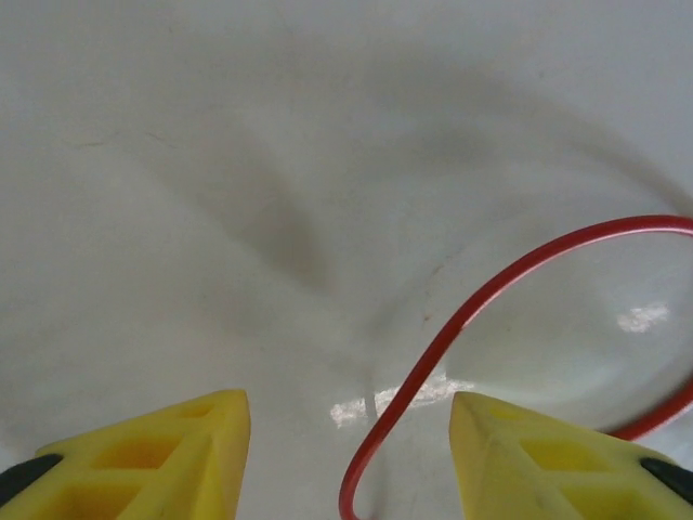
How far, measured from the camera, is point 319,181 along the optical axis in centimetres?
9.0

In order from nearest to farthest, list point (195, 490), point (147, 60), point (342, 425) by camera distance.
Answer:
point (195, 490) < point (147, 60) < point (342, 425)

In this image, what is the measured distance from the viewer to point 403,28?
77 millimetres

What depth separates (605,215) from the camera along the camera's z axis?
0.082 m

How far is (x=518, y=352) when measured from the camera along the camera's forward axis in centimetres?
9.6

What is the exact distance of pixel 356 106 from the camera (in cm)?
8.4

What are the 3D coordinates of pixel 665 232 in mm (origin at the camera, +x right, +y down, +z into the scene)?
(62, -5, 81)

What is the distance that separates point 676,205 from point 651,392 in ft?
0.140

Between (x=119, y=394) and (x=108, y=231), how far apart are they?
5.1 centimetres

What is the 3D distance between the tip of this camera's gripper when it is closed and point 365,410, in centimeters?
1.7

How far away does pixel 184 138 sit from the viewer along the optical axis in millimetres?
92

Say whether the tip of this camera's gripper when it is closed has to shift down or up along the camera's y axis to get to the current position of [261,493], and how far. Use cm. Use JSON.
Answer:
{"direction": "down", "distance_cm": 3.7}

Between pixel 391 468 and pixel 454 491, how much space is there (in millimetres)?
18

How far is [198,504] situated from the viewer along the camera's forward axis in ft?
0.216

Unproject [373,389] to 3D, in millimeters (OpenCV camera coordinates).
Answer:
(7, 33, 107)

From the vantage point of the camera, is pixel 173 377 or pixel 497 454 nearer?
pixel 497 454

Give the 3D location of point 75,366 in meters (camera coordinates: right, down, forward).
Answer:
(-0.079, 0.031, 0.123)

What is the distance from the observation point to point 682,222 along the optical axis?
3.15 inches

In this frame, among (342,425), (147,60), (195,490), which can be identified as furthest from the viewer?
(342,425)

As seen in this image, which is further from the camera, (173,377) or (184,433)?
(173,377)

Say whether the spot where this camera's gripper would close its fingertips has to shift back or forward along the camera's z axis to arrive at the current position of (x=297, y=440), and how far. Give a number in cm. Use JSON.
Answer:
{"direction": "forward", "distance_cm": 2.4}

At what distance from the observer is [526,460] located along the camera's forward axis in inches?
2.51

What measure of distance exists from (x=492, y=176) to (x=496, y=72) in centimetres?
1.9

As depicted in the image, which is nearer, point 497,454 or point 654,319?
point 497,454

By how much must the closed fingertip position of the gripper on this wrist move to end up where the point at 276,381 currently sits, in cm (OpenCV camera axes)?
(-1.9, -0.2, 1.8)

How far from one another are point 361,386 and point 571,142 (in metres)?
0.072

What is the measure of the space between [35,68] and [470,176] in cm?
9.7
